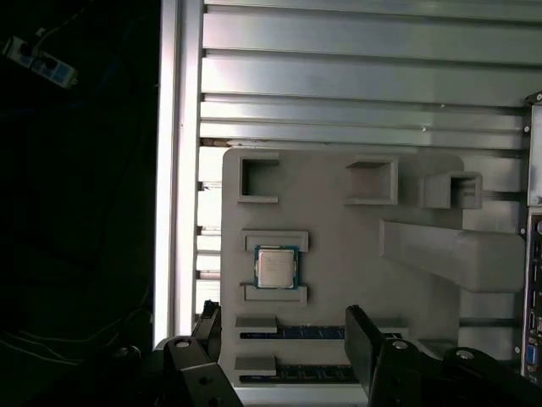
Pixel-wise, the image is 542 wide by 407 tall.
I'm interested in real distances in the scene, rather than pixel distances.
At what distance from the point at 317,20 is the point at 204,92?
0.121 m

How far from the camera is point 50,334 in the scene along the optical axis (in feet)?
3.714

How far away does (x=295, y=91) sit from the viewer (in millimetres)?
303

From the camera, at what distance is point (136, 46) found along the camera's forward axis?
1115 millimetres

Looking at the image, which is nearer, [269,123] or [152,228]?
[269,123]

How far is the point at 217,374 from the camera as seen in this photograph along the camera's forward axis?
8.7cm

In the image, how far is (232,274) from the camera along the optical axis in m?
0.296

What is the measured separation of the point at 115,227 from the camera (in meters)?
1.125

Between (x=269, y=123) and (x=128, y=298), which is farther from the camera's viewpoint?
(x=128, y=298)

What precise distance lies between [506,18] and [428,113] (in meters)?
0.113

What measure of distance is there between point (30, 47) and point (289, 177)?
49.15 inches

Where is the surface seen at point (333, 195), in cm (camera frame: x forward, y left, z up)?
(29.8, -5.7, 1.3)

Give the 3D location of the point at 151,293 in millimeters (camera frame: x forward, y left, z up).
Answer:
(1134, 401, -284)

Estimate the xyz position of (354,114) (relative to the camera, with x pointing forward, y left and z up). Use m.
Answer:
(0.305, -0.078, 0.087)

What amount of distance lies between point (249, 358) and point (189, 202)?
148 millimetres

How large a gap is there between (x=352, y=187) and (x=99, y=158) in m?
1.051

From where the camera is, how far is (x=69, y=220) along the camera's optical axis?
1118mm

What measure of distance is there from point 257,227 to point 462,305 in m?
0.205

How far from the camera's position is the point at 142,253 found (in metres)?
1.131

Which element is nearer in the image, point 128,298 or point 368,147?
point 368,147

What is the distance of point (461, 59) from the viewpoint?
1.003 feet
